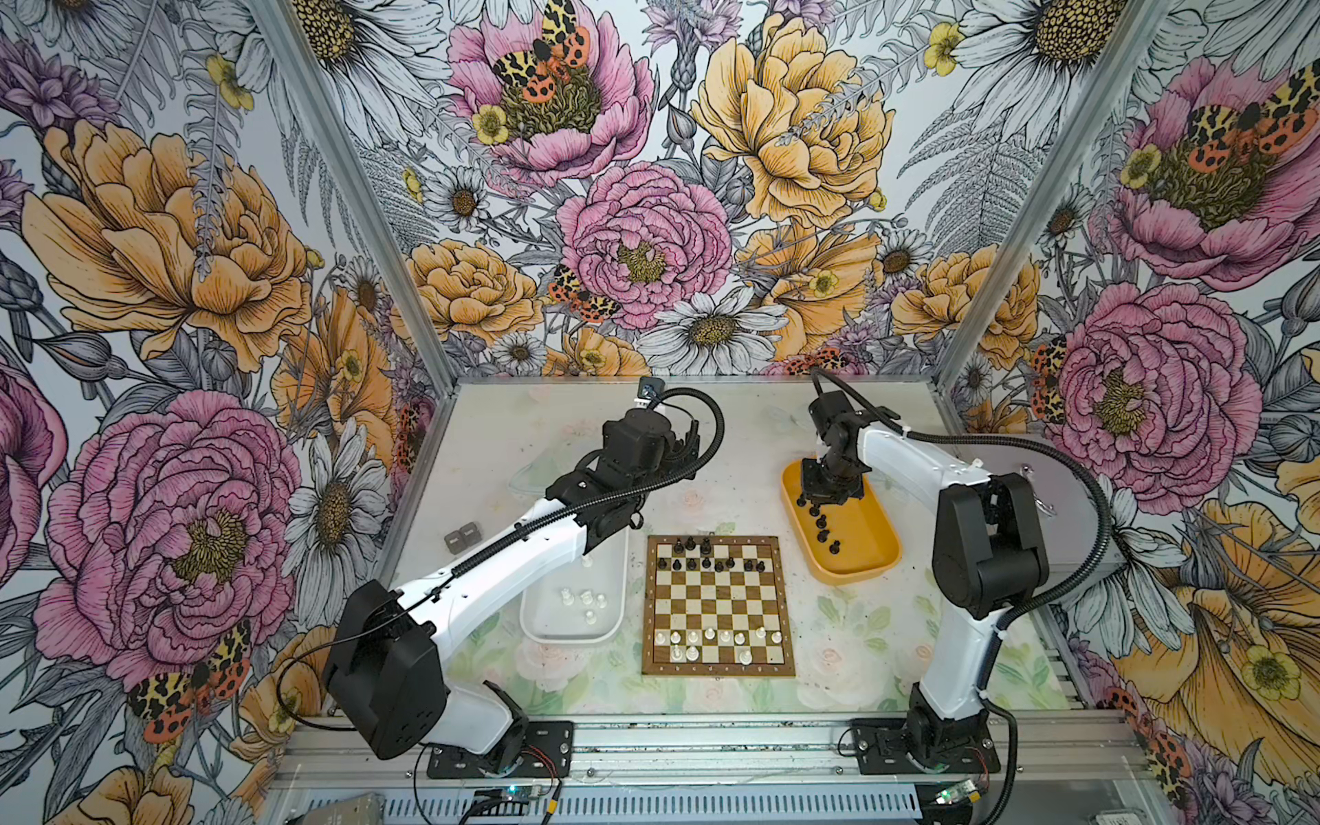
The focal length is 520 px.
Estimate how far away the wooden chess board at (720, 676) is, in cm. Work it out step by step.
Actual size ≈ 23.8 cm
Edges: (644, 676), (797, 675)
Apparent size = √((797 − 644)² + (676 − 675)²) = 153 px
Depth = focal length × actual size / apparent size = 520 × 23.8 / 153 = 80.9 cm
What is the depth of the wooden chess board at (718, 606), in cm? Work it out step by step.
Actual size ≈ 23.5 cm
Edges: (718, 536), (718, 676)
Apparent size = 676 − 536 = 140 px
Depth = focal length × actual size / apparent size = 520 × 23.5 / 140 = 87.3 cm
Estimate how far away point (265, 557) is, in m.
0.722
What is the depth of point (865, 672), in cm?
82.8
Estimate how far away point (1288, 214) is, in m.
0.580
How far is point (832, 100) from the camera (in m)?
0.840
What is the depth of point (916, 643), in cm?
84.8
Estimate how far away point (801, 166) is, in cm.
92.3
